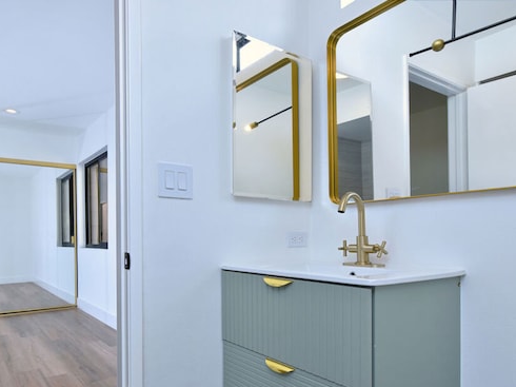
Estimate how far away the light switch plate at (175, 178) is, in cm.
134.4
